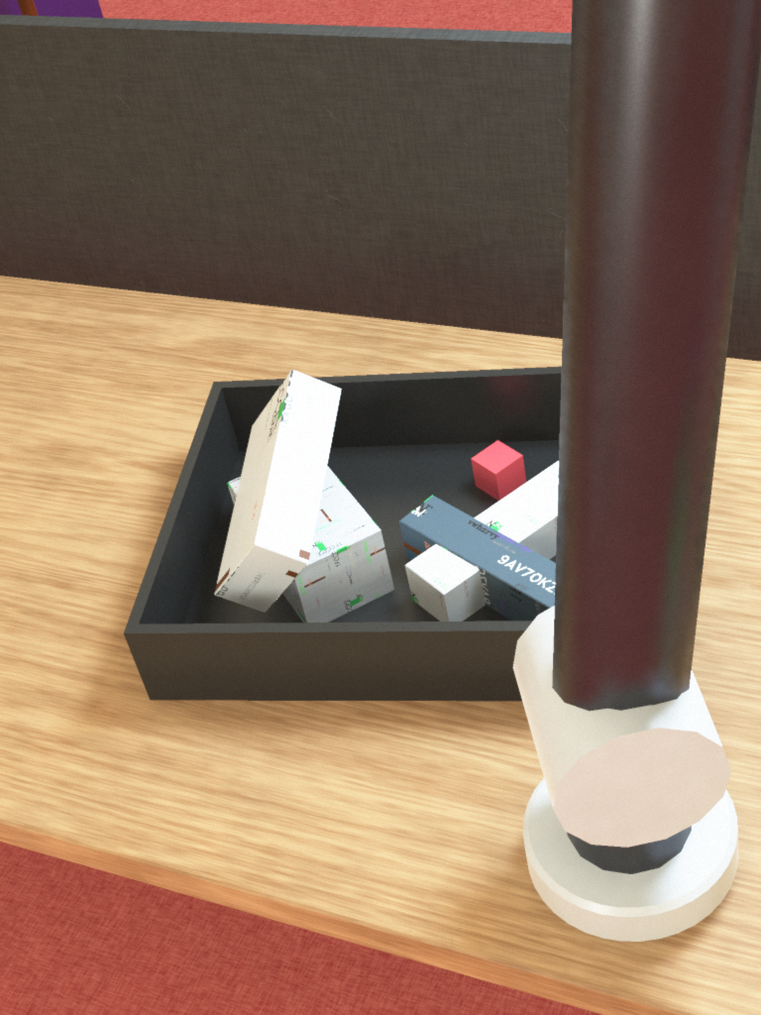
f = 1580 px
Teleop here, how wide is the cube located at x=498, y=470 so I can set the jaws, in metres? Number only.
0.05
